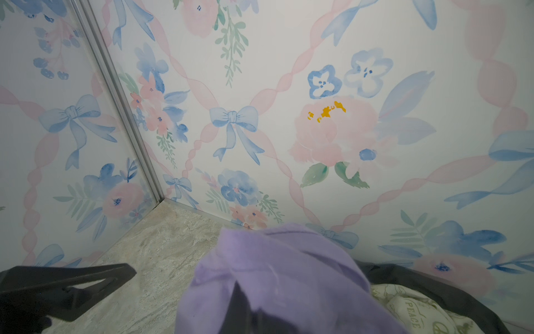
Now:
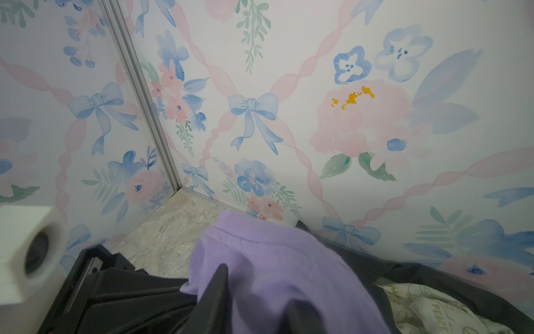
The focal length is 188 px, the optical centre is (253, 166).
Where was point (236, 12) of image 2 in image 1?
[214, 29]
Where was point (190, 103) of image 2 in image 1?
[171, 114]
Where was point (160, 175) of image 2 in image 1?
[141, 187]
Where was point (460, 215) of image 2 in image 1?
[426, 217]
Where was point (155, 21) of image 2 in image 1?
[133, 34]
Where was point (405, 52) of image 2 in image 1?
[370, 71]
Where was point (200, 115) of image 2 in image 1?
[181, 126]
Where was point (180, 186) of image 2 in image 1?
[163, 198]
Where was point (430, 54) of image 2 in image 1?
[391, 74]
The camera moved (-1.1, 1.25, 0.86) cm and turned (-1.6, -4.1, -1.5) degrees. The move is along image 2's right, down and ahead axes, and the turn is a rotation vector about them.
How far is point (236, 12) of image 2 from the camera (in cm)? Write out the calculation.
Same point in image 1: (214, 29)
Lens distortion: small, but non-square pixels can throw off triangulation
Estimated depth ≈ 38.7 cm
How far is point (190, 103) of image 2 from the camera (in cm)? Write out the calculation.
Same point in image 1: (171, 114)
Lens distortion: small
With the camera's turn undone = (171, 114) rotated by (1.6, 4.1, 1.5) degrees = (187, 108)
Parallax in y = 108 − 103 = 5 px, too small to triangulate
Estimated depth ≈ 57.3 cm
